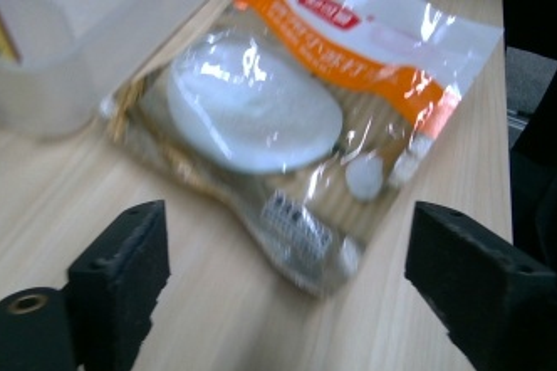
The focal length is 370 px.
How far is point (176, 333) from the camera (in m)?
0.145
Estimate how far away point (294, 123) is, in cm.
18.3
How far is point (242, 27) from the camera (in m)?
0.201
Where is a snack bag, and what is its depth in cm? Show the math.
Location: (292, 109)
Edge pixels: (197, 34), (415, 167)
Apparent size = sqrt((415 - 197)^2 + (167 - 34)^2) = 255 px
Real size: about 13.4 cm
Distance from the camera = focal length * real size / apparent size = 370 * 13.4 / 255 = 19.4 cm
